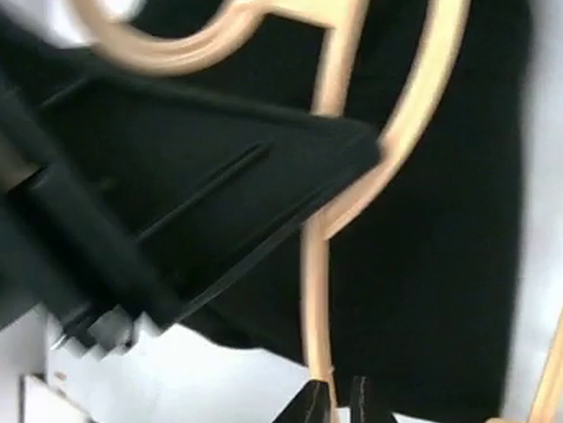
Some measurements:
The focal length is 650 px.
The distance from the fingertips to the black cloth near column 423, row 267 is 16.9 cm.
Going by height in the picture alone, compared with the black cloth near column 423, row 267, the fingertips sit lower.
